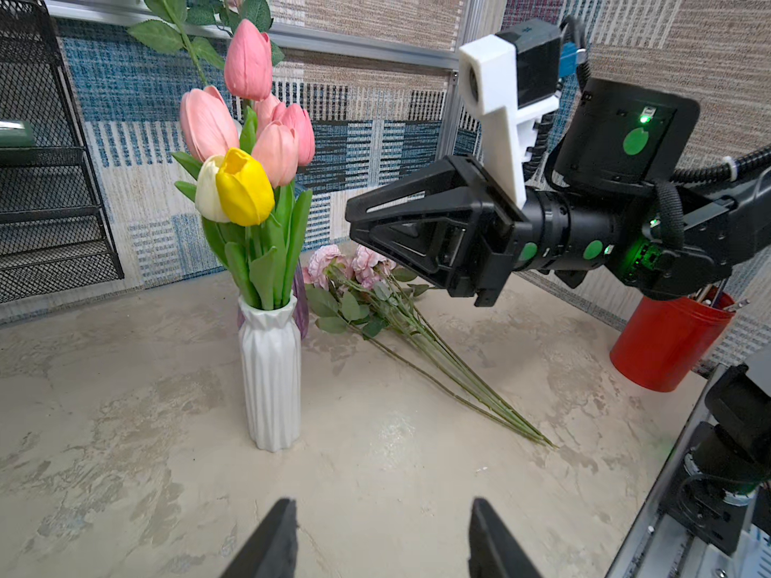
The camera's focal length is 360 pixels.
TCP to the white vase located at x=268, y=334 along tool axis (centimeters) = 22.7
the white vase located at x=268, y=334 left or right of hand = left
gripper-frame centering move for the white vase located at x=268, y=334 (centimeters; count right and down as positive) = -10.8, 7.9
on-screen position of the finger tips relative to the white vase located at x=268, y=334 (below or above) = below
